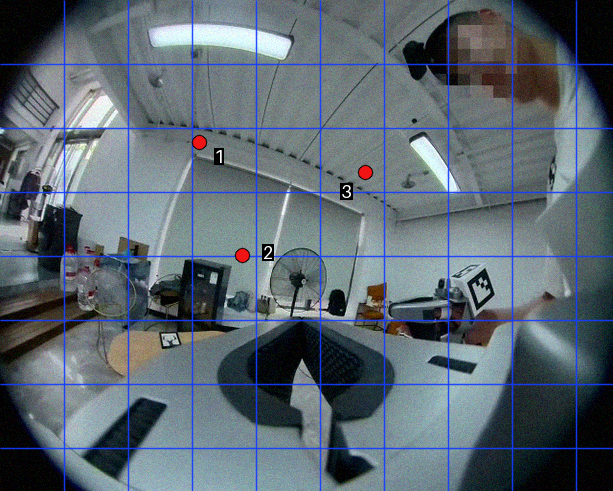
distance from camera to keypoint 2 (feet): 6.5
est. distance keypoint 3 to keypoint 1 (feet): 8.2
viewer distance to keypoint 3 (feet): 6.4
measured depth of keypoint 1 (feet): 5.1
